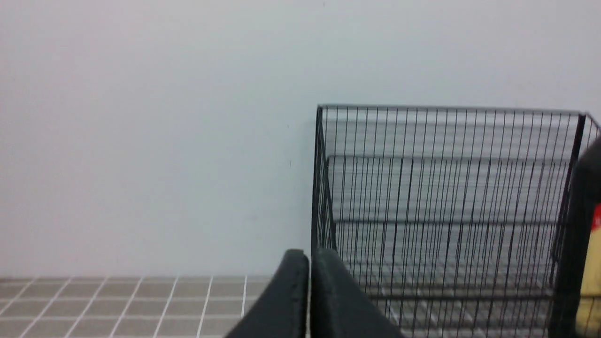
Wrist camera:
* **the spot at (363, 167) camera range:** 567 millimetres.
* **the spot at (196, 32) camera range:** 487 millimetres.
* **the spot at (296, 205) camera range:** 575 millimetres.
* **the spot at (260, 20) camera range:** 492 millimetres.
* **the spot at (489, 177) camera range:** 588 millimetres.
